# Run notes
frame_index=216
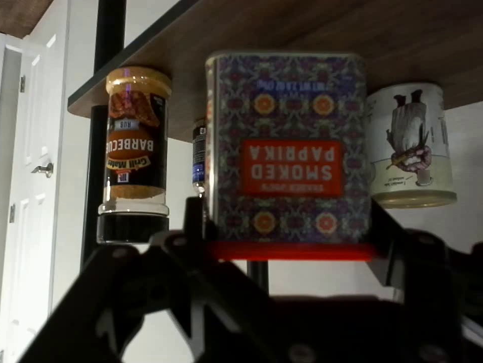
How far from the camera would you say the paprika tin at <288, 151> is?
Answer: Somewhere near 0.139 m.
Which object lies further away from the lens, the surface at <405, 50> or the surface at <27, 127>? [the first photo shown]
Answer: the surface at <27, 127>
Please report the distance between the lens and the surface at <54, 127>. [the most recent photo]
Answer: 1.591 m or so.
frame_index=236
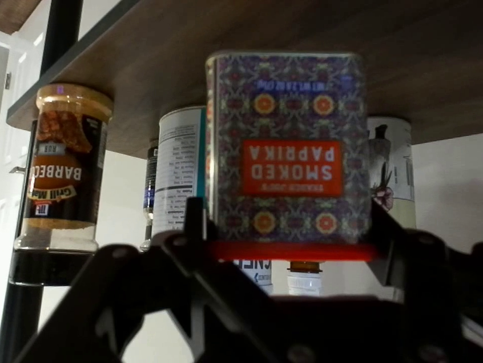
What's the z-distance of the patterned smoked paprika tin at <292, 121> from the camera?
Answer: Roughly 0.140 m.
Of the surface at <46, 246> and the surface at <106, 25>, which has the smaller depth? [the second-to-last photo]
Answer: The surface at <106, 25>.
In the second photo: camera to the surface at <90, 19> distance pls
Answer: Close to 1.289 m.
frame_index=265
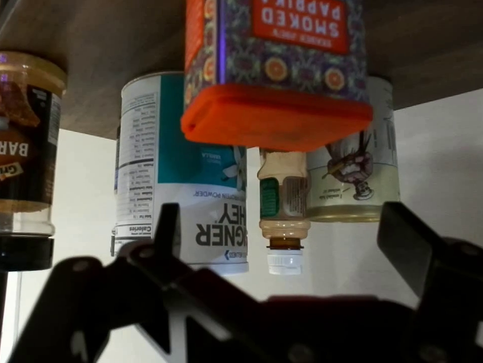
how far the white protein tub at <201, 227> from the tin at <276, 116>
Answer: Roughly 0.131 m.
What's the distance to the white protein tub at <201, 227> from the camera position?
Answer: Looks like 0.239 m.
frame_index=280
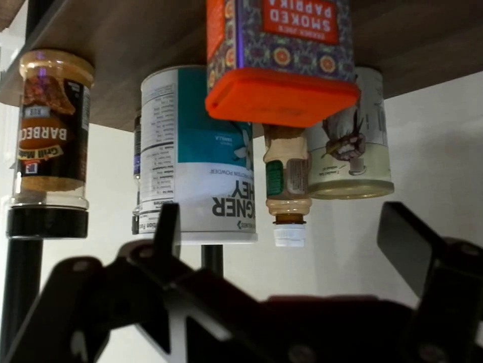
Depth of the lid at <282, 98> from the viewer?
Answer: It's roughly 0.165 m from the lens.
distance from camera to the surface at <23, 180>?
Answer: Depth: 0.247 m.
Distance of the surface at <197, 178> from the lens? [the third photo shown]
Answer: It's roughly 0.244 m from the lens.
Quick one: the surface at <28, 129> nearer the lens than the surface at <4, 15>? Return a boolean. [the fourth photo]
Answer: true
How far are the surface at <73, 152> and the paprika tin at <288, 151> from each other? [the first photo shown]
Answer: Approximately 1.442 m.
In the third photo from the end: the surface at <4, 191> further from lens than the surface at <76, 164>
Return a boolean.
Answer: true
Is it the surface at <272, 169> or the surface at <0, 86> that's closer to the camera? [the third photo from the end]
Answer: The surface at <272, 169> is nearer.
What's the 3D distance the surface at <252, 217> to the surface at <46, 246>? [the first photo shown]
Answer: About 1.628 m, straight-line.
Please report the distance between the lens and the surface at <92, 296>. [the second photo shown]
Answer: It's about 0.091 m away.
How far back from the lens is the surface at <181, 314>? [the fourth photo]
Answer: The surface at <181, 314> sits about 0.093 m away.
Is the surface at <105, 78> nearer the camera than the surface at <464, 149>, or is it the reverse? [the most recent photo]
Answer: The surface at <105, 78> is closer.
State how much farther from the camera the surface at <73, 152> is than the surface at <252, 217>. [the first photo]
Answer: 1.272 m behind.
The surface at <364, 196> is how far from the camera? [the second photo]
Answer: Close to 0.141 m.
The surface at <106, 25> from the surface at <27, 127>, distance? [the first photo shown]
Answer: Close to 1.856 m.
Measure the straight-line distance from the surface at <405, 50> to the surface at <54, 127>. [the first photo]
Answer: Looks like 1.628 m.
